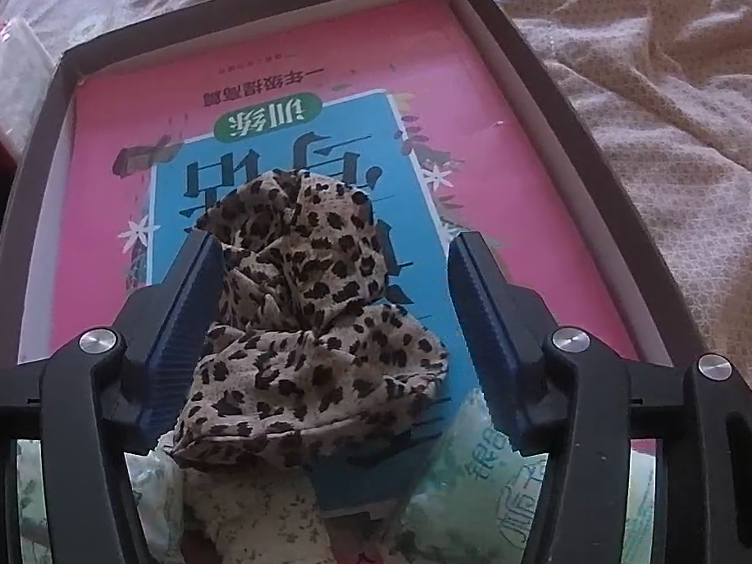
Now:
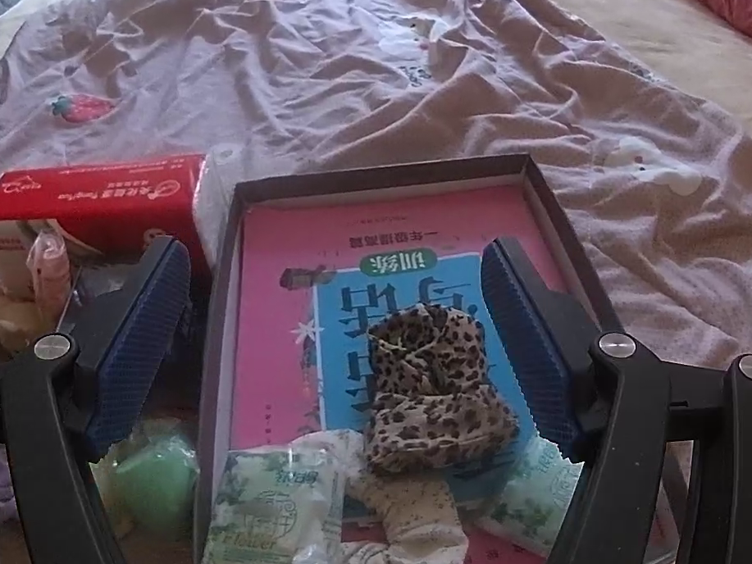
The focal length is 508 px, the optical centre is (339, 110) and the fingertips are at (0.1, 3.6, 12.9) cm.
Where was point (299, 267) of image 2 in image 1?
[138, 145]
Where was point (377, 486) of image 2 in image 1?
[204, 489]
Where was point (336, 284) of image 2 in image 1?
[181, 160]
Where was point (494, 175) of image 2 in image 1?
out of view
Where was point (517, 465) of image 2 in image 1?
[439, 452]
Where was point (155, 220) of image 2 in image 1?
out of view
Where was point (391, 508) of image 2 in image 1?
[222, 530]
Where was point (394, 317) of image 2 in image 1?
[230, 198]
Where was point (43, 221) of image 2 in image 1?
out of view
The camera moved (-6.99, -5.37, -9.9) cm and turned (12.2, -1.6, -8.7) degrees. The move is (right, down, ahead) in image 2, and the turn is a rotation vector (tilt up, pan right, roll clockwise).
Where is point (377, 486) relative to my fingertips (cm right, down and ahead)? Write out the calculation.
Match in image 1: (204, 489)
Lens distortion: too large to triangulate
Depth by eye: about 18.6 cm
Right of the camera: about 1.7 cm
Down from the camera: about 17.3 cm
Offset = (right, down, depth) - fingertips = (1.7, 17.3, 18.6) - (0.1, 3.6, 12.9) = (1.6, 13.7, 5.7) cm
Is that point where the fingertips would close? no
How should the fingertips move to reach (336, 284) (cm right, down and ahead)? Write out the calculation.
Match in image 1: (181, 160)
Lens distortion: small
With the camera's turn undone = (181, 160) rotated by (-12.2, 1.6, 8.7) degrees = (176, 247)
Shift in x = 176 - 336 = -160 px
Pixels from centre = 176 - 339 = -163 px
Depth = (focal length * move right - pixels from centre * move ahead) / shift = (508 * (-6.99) - (-163) * (-9.9)) / (-160) = (-3550.92 - 1613.7) / (-160) = -5164.62 / (-160) = 32.3 cm
Right of the camera: about -0.2 cm
Down from the camera: about 11.5 cm
Offset = (right, down, depth) - fingertips = (-0.2, 11.5, 32.3) - (0.1, 3.6, 12.9) = (-0.3, 7.9, 19.4) cm
Is that point where the fingertips would close? no
